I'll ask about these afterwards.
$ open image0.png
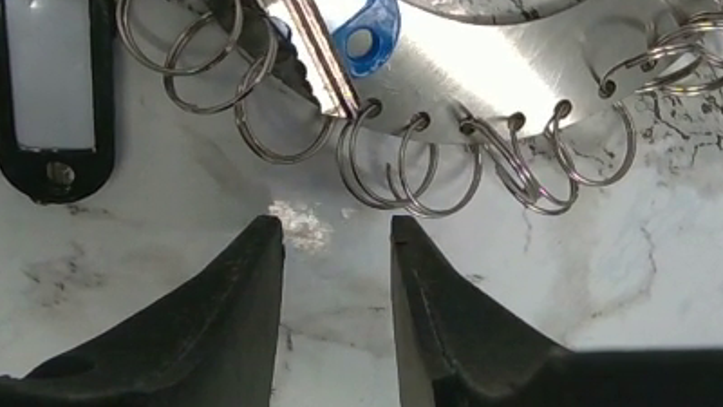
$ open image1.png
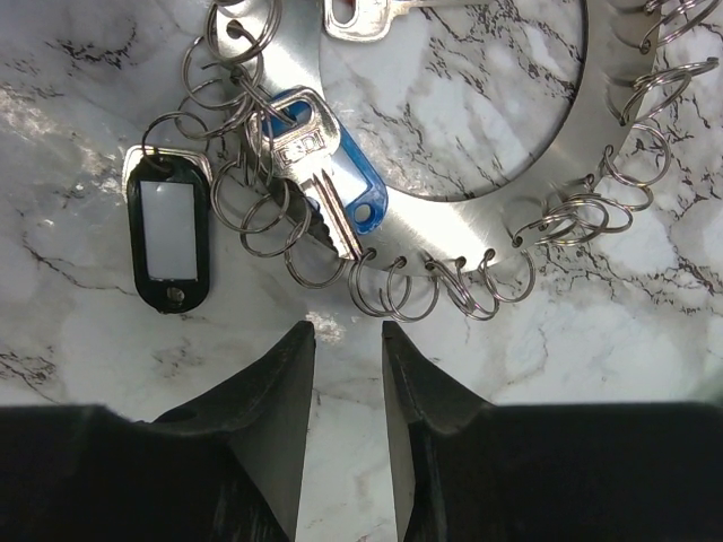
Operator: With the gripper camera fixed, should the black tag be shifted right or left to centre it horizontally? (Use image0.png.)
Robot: Right
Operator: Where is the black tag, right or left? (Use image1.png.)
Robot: Left
